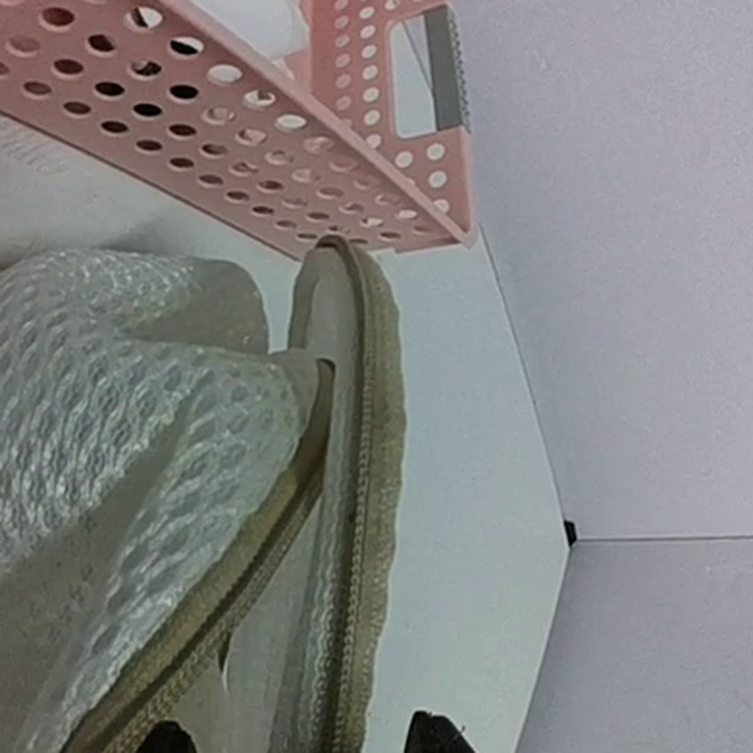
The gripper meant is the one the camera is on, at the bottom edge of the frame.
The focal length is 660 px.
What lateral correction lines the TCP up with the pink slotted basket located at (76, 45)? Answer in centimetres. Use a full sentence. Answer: The lateral shift required before the jaws line up with the pink slotted basket located at (76, 45) is 5.7 centimetres left.
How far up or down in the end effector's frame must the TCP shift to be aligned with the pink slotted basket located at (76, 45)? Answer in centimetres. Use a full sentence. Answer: The up/down offset of the pink slotted basket located at (76, 45) from the tool axis, in the gripper's own frame, is 10.9 centimetres up.
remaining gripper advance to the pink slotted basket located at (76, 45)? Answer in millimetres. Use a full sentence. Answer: The gripper's remaining advance to be level with the pink slotted basket located at (76, 45) is 108 millimetres.
